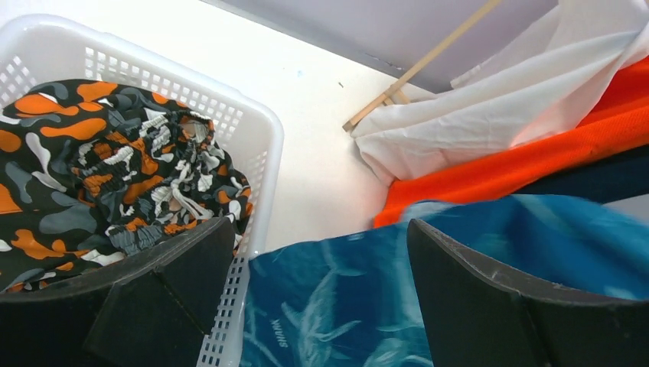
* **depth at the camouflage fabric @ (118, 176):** 30.3 cm
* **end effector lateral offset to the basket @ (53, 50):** left: 25.8 cm
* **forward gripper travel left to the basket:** 21.2 cm
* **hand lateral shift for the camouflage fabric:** left: 19.1 cm
